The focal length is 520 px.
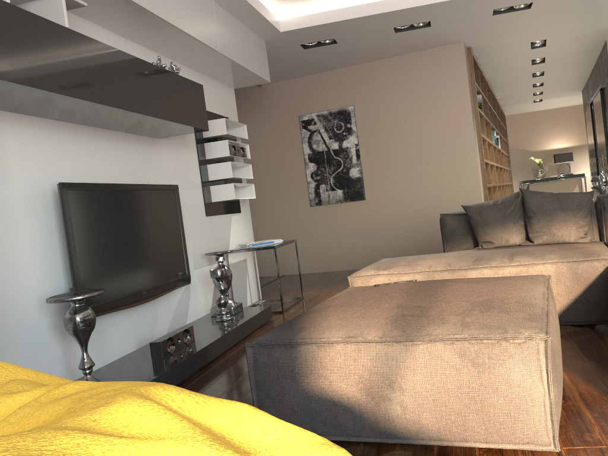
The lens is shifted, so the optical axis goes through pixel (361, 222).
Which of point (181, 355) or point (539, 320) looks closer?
point (539, 320)

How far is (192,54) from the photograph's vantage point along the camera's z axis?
3.94m

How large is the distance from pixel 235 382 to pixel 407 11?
11.8 ft

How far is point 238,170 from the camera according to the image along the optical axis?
4794 millimetres

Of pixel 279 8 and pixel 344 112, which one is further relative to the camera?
pixel 344 112

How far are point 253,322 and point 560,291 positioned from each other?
210 cm

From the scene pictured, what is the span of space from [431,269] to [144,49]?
8.21 ft

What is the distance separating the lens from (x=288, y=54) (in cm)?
560

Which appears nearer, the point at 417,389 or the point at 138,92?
the point at 417,389

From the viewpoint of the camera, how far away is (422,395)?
1646mm

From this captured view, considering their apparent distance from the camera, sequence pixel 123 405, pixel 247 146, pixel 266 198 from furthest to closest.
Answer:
1. pixel 266 198
2. pixel 247 146
3. pixel 123 405

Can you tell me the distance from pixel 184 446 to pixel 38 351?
8.70 ft

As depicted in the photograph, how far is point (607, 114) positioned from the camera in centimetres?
726

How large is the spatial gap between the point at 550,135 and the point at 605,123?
524cm

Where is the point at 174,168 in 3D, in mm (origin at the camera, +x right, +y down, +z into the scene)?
(-1385, -399, 3865)

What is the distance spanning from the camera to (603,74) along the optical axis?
285 inches

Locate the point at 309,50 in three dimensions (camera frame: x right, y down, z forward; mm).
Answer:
(-549, -1831, 5559)

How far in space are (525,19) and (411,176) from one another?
2.08 metres

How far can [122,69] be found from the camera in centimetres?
273

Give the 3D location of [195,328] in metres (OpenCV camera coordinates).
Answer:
(-1.15, 0.73, 3.61)

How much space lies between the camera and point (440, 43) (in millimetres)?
5875

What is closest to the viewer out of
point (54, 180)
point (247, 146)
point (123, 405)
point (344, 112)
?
point (123, 405)

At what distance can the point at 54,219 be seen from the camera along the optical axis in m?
2.66
